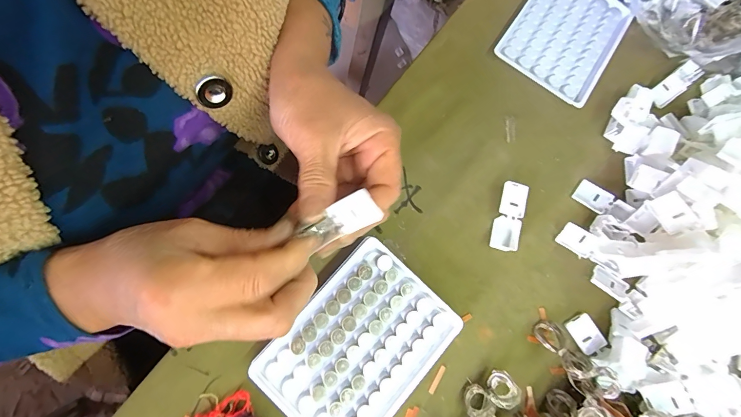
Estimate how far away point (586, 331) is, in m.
0.282
